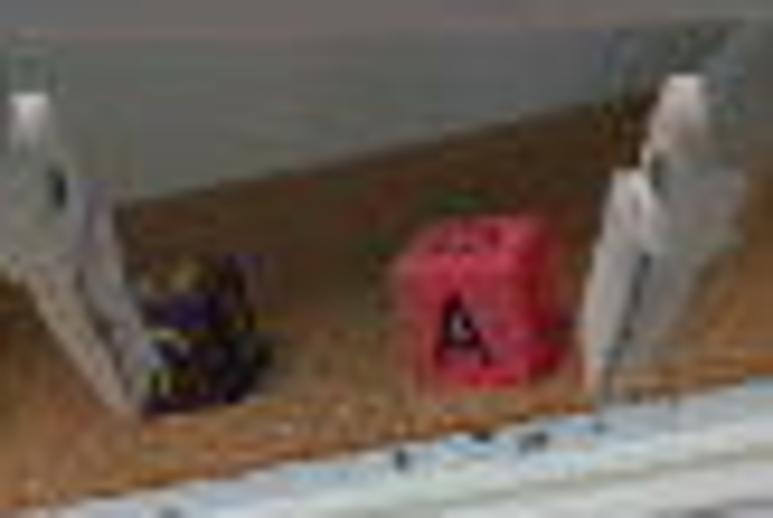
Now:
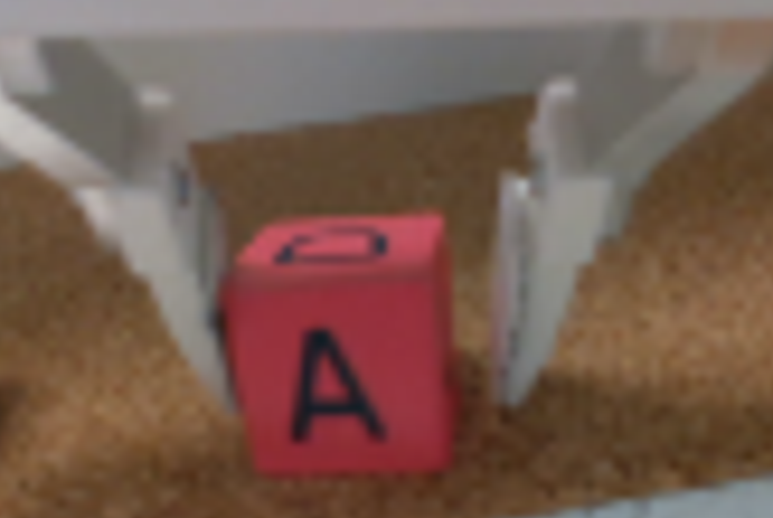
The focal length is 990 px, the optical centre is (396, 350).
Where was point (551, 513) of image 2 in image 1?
[610, 406]
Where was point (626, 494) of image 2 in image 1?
[659, 393]
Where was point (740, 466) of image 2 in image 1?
[737, 374]
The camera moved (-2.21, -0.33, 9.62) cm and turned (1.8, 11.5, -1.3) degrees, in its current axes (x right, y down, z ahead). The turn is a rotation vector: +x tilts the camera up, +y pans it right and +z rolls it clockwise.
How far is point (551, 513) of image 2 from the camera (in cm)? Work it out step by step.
In image 1: (610, 406)
Lens distortion: small
Without the rotation = (610, 406) rotated by (-1.8, -11.5, 1.3) degrees = (407, 438)
Shift in x = 407 - 551 = -144 px
Pixels from centre = 407 - 396 = 11 px
Depth = (focal length * move right - pixels from centre * move ahead) / shift = (990 * (-2.21) - 11 * 9.62) / (-144) = (-2187.9 - 105.82) / (-144) = -2293.72 / (-144) = 15.9 cm
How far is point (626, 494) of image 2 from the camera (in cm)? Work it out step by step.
In image 1: (659, 393)
Lens distortion: small
Without the rotation = (659, 393) rotated by (-1.8, -11.5, 1.3) degrees = (453, 426)
Shift in x = 453 - 626 = -173 px
Pixels from centre = 453 - 396 = 57 px
Depth = (focal length * move right - pixels from centre * move ahead) / shift = (990 * (-2.21) - 57 * 9.62) / (-173) = (-2187.9 - 548.34) / (-173) = -2736.24 / (-173) = 15.8 cm
